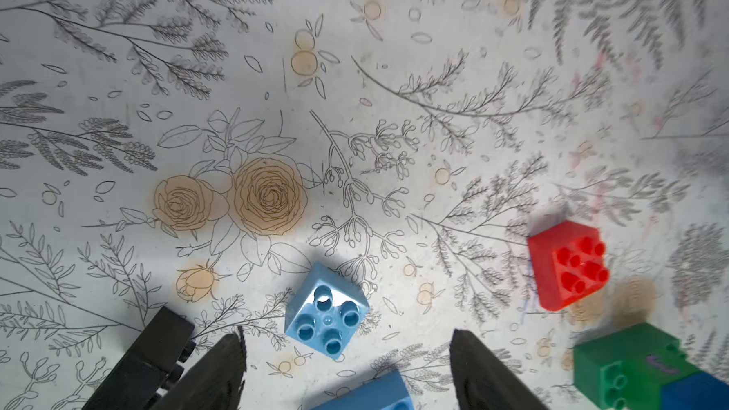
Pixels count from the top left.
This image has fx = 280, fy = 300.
> What distance lies between the blue brick at [328, 305] and the tips of the gripper in centimeters?
4.0 centimeters.
